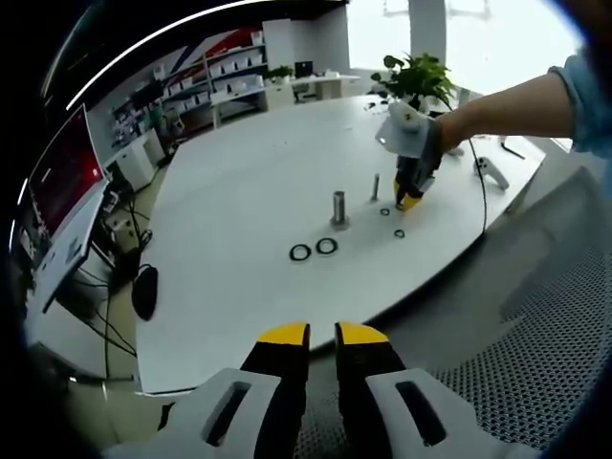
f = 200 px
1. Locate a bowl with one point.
I'd need a view that shows the bowl, and this one doesn't.
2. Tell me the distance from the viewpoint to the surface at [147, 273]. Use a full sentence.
Relative to the camera, the surface at [147, 273] sits at a depth of 12.3 inches.
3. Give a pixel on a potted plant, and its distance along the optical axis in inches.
[418, 76], 24.8 inches
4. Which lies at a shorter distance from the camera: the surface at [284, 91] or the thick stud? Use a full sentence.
Measured from the camera, the closer of the surface at [284, 91] and the thick stud is the thick stud.
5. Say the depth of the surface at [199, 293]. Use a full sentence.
Relative to the camera, the surface at [199, 293] sits at a depth of 11.5 inches.
